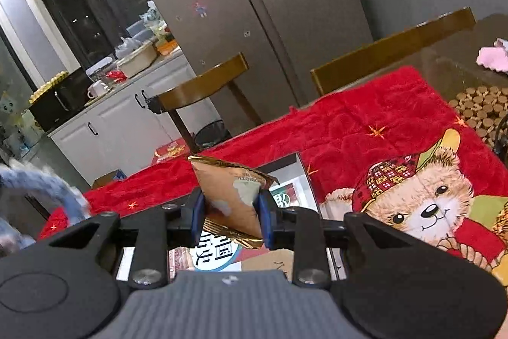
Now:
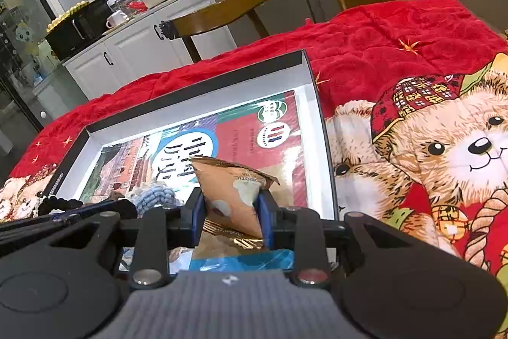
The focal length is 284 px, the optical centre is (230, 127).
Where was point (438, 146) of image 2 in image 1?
[399, 216]
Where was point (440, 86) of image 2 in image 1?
[401, 167]
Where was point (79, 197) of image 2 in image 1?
hidden
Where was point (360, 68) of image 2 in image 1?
[340, 159]
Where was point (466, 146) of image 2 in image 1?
[419, 213]
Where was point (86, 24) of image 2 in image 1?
[68, 96]
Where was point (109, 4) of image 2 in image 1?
[88, 73]
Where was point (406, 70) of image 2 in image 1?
[375, 156]
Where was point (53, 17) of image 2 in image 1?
[34, 88]
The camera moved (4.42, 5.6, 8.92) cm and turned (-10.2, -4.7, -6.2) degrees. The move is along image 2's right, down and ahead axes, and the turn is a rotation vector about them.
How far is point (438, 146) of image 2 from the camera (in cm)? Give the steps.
Same point in image 1: (399, 216)
Lens distortion: too large to triangulate
Depth by eye ≈ 16.0 cm
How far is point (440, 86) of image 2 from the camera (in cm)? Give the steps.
Same point in image 1: (401, 167)
Lens distortion: too large to triangulate
Depth by eye ≈ 19.7 cm
